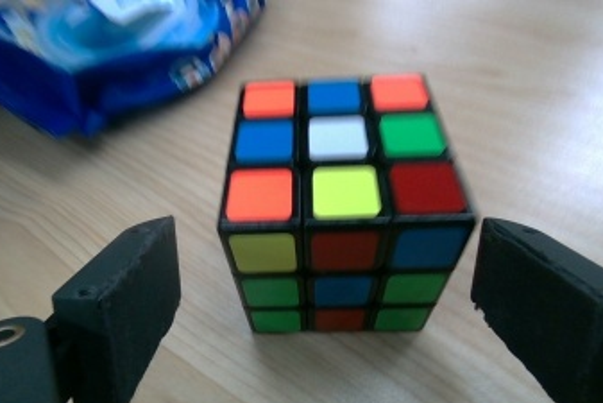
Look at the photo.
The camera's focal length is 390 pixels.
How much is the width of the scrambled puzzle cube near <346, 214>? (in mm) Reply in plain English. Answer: About 50 millimetres, judging by the image.
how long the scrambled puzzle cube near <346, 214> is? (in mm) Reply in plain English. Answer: Somewhere around 80 millimetres.
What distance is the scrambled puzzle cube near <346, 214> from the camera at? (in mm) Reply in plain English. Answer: It's roughly 86 millimetres from the lens.
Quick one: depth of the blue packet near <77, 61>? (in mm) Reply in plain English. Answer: 201 millimetres or so.
